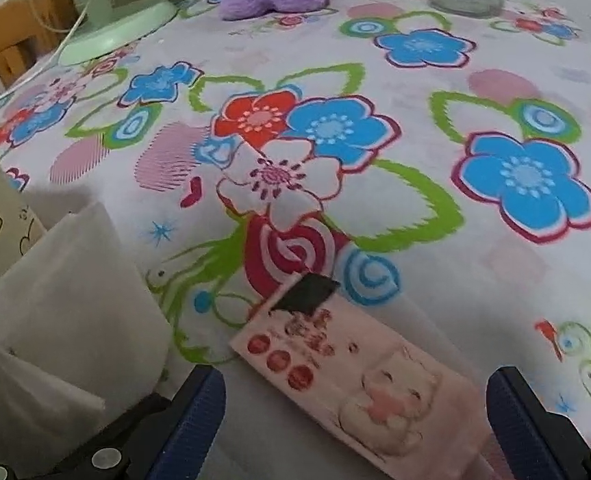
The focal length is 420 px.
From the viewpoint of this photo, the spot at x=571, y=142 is 20.7 cm away.
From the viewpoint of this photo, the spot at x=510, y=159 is 20.3 cm away.
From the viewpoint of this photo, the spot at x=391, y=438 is 11.5 cm away.
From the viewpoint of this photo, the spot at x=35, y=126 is 33.9 cm away.
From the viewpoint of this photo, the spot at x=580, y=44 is 30.9 cm away.
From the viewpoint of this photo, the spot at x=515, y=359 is 13.2 cm away.
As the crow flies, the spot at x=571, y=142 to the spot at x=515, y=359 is 15.3 cm.
